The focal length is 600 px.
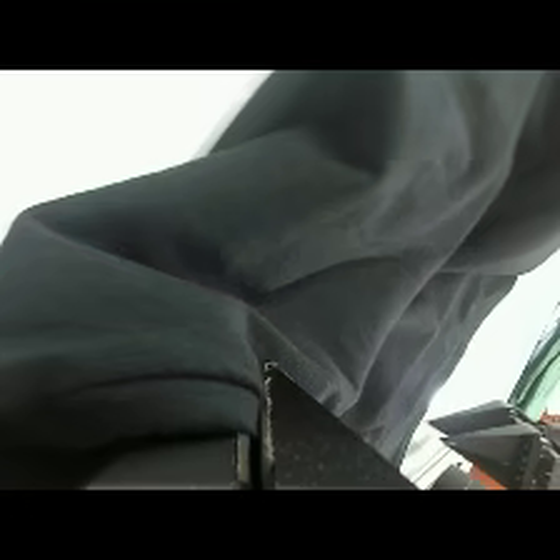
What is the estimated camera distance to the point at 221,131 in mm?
210

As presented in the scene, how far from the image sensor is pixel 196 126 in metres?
0.20

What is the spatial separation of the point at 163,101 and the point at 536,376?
759 mm

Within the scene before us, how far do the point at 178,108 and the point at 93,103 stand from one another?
1.24 inches

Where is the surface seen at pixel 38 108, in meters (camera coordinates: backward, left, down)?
(-0.159, 0.059, -0.048)

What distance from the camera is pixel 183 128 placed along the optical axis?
19.8 cm

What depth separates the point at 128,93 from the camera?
17.8 centimetres

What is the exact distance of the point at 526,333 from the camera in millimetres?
695

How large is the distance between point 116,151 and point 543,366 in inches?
30.02

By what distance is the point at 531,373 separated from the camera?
2.634 ft

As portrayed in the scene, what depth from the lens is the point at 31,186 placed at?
0.548 ft

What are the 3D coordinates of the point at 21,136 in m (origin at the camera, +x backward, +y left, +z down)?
(-0.159, 0.064, -0.041)

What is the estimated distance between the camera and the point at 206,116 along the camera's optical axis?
20.3 centimetres

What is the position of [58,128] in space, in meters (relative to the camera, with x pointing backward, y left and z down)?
(-0.166, 0.056, -0.045)

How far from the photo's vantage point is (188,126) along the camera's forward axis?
0.654 feet
